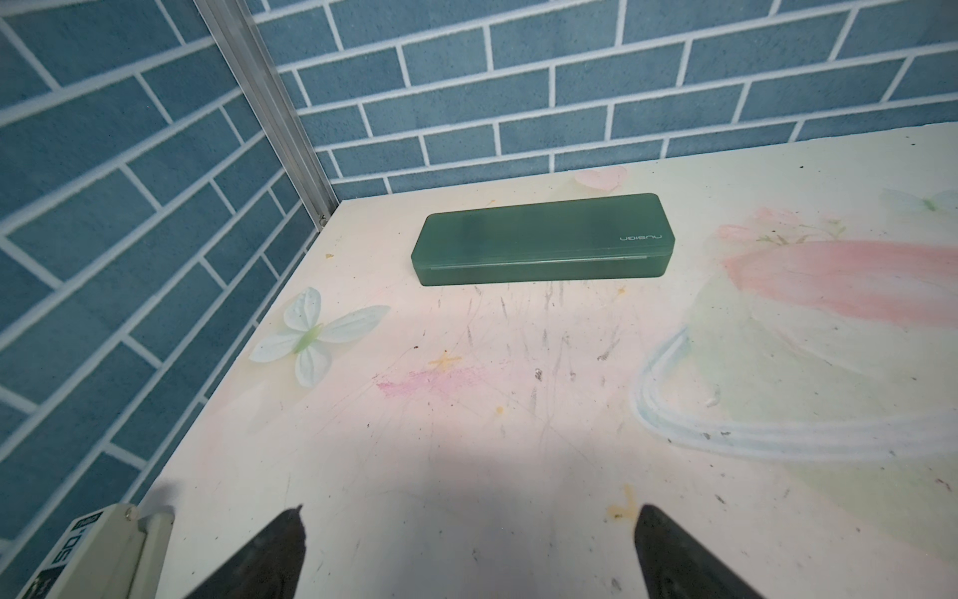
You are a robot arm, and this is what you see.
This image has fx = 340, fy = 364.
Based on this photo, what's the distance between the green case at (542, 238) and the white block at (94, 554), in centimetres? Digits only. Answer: 30.9
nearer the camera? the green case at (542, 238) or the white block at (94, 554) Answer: white block
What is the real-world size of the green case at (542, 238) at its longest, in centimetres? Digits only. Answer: 20.1
